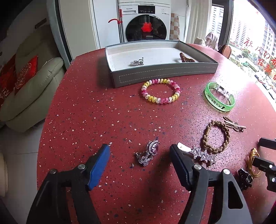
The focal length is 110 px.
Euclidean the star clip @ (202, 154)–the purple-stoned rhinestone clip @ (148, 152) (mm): 68
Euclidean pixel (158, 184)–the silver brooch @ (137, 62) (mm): 260
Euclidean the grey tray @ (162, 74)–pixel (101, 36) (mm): 1189
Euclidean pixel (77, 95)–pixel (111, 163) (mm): 161
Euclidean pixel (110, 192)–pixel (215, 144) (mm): 155
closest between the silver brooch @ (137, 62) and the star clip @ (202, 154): star clip
